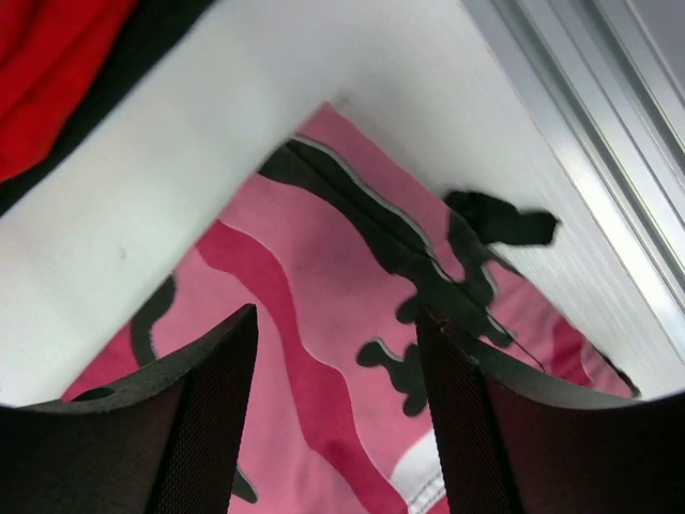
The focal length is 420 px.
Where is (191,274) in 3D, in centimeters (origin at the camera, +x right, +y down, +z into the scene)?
(-6.9, 0.8, 19.2)

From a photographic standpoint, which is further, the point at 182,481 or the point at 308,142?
the point at 308,142

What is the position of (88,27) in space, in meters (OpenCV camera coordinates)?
(-0.087, -0.080, 0.143)

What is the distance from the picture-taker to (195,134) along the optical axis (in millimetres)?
181

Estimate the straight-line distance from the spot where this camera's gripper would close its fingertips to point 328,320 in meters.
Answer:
0.038

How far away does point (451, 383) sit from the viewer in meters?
0.104

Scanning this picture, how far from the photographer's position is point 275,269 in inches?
7.32

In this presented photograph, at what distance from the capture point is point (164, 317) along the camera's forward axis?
0.647 feet

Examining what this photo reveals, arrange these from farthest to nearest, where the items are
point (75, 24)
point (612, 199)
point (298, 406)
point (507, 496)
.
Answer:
point (298, 406), point (612, 199), point (75, 24), point (507, 496)

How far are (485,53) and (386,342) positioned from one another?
12.5cm

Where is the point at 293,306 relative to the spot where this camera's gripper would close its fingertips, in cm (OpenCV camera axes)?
(-1.9, 0.1, 3.8)

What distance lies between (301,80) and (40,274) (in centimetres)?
15.8

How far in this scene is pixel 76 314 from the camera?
0.673 feet

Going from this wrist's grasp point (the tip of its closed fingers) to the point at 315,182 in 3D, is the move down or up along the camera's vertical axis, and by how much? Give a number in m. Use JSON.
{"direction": "up", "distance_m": 0.053}

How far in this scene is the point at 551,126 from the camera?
0.539ft

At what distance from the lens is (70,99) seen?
0.159 meters

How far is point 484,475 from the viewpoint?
0.266 ft

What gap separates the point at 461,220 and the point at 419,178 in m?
0.025

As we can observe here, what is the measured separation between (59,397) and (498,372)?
0.227 m

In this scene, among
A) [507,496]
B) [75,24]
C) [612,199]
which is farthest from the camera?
[612,199]

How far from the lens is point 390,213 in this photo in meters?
0.177

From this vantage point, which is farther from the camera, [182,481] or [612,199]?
[612,199]

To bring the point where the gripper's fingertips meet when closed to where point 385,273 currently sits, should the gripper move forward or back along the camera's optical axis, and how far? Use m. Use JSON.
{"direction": "forward", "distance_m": 0.032}

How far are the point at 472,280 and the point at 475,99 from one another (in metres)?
0.073

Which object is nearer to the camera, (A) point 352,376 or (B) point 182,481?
(B) point 182,481

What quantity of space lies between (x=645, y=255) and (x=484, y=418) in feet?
0.437

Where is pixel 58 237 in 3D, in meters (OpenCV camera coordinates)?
(-0.135, -0.010, 0.199)
